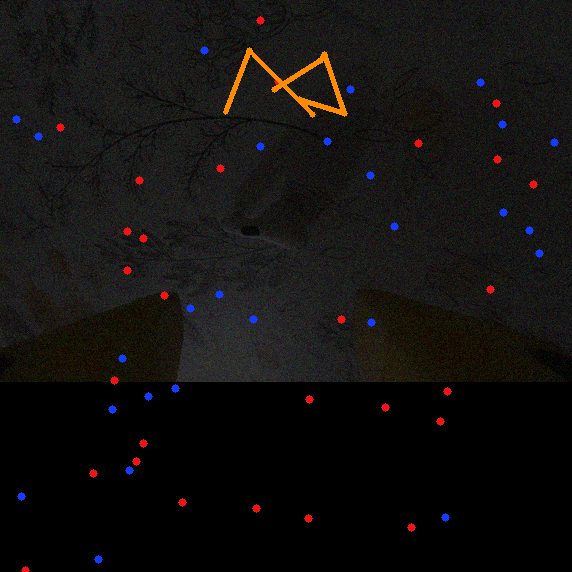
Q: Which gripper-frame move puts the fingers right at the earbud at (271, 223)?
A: right 1 mm / up 3 mm / forward 31 mm
